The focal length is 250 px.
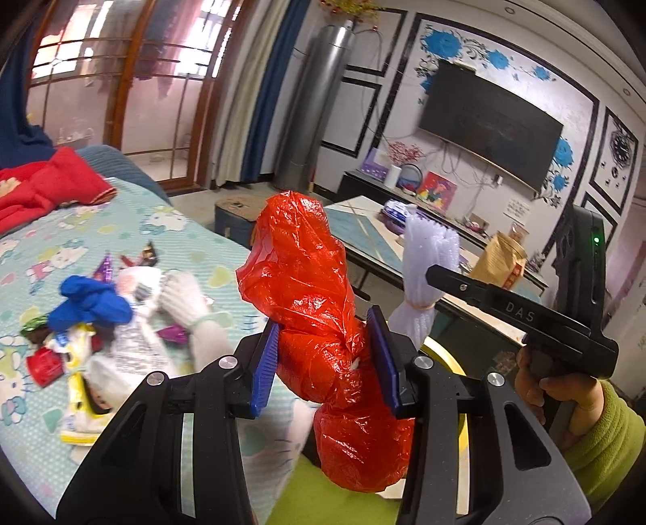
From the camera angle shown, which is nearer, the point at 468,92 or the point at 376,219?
the point at 376,219

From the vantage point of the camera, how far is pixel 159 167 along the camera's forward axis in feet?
5.33

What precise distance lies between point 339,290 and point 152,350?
14.9 centimetres

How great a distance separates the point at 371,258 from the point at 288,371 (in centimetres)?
75.3

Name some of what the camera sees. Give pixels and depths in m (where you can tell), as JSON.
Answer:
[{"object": "blue glove", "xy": [91, 303]}, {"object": "light blue cartoon sheet", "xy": [121, 226], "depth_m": 0.327}, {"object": "crumpled red plastic bag", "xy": [307, 283], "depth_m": 0.111}]

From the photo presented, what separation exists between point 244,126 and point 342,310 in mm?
2089

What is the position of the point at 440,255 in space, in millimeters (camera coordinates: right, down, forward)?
(99, -2, 193)

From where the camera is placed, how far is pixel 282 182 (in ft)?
7.78

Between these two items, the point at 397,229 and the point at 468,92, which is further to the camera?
the point at 468,92

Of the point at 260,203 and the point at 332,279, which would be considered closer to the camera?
the point at 332,279

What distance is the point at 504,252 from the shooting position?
75.3 centimetres

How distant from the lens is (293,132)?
2146 millimetres

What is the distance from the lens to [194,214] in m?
1.58

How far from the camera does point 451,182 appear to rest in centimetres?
193.2

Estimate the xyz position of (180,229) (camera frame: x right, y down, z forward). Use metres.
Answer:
(-0.243, -0.048, 0.374)

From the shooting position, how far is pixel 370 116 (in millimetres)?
2114

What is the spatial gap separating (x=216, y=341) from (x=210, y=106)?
2.18 m

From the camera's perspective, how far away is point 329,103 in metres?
2.06
